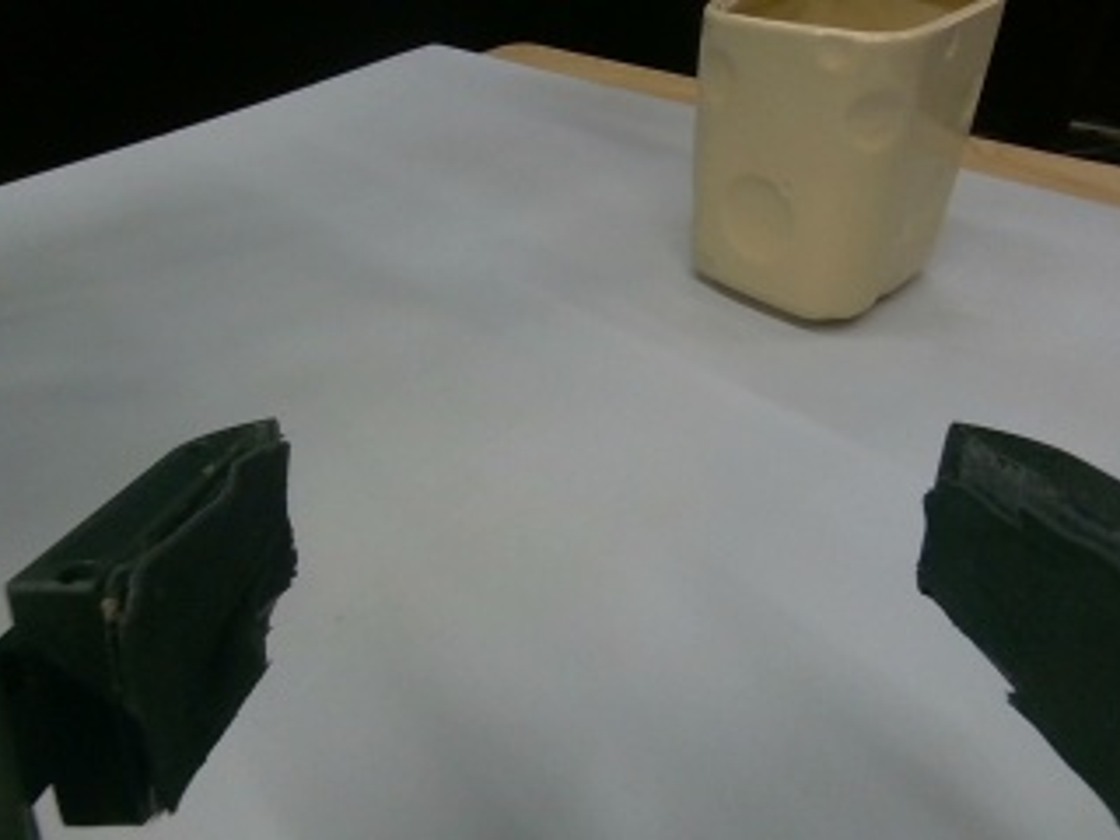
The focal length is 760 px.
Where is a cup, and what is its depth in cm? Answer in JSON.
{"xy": [841, 78], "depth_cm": 23.8}
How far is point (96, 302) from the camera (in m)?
0.367
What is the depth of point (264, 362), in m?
0.317
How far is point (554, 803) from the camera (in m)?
0.173
